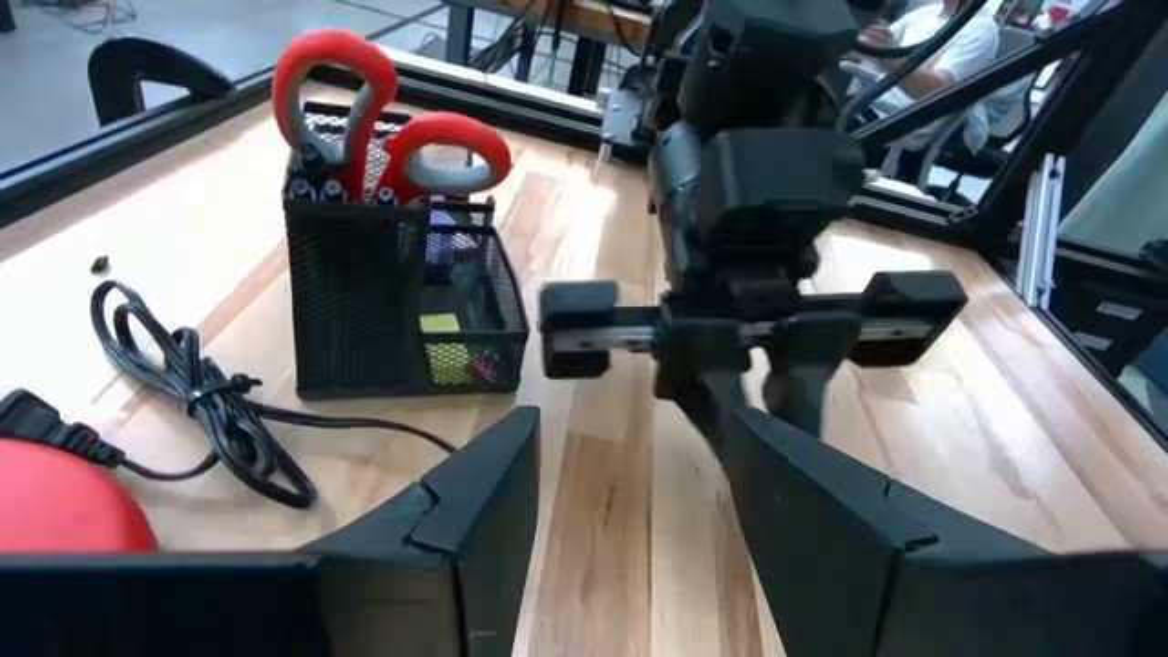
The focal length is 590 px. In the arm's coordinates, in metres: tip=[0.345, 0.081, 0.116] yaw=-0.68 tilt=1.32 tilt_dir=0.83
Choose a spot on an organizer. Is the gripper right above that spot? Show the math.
Organizer: pixel (356, 292)
Going straight down, the gripper lands: below the image
Gap right in the image ≈ -0.093 m
Gap up in the image ≈ 0.129 m
Image right, in the arm's axes = (cos(yaw), sin(yaw)) = (cos(-0.68), sin(-0.68)) = (0.778, -0.629)
Image up, in the arm's axes = (-sin(yaw), cos(yaw)) = (0.629, 0.778)
Move = gap right × image right + gap up × image up = -0.093 × (0.778, -0.629) + 0.129 × (0.629, 0.778) = (0.009, 0.159) m
New position = tip + move = (0.345, 0.081) + (0.009, 0.159) = (0.354, 0.240) m
Distance to move = √(0.009² + 0.159²) = 0.159 m
Lined up (within 0.02 m)? 0.159 ≥ 0.02, so no
